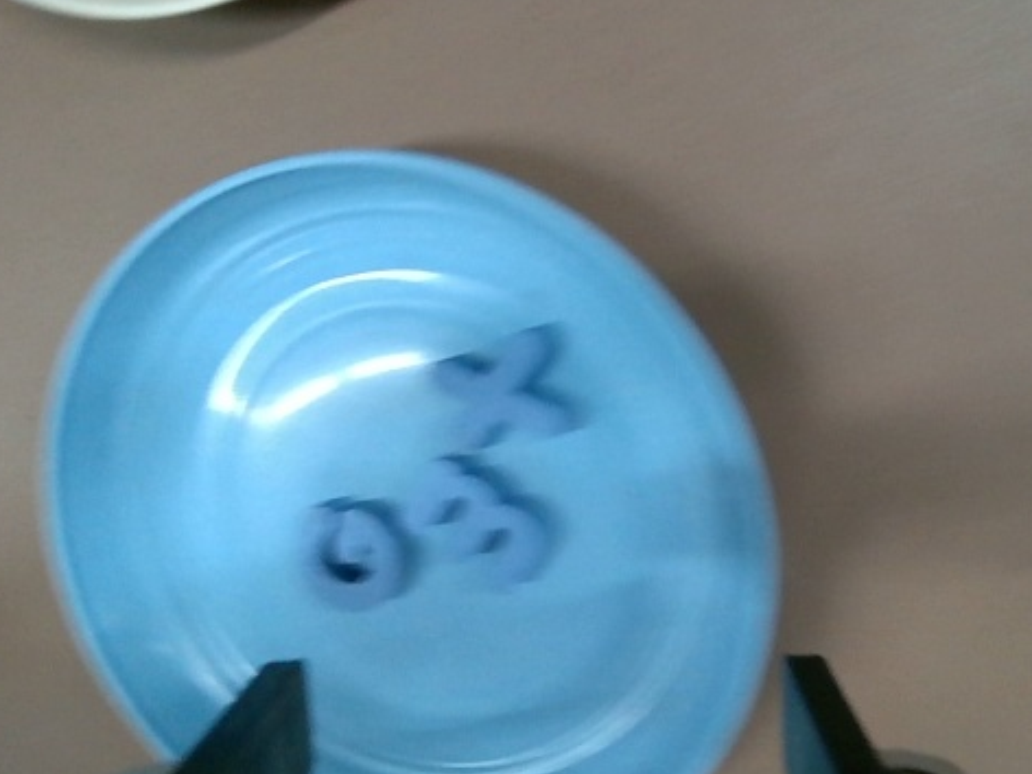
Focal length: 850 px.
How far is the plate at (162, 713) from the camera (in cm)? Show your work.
Actual size: about 19.3 cm
Edges: (44, 518), (775, 518)
Size in pixels = 775 - 44 = 731 px
Depth = focal length * actual size / size in pixels = 850 * 19.3 / 731 = 22.4 cm
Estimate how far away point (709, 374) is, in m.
0.200
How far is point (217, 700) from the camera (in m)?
0.239
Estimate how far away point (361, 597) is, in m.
0.230
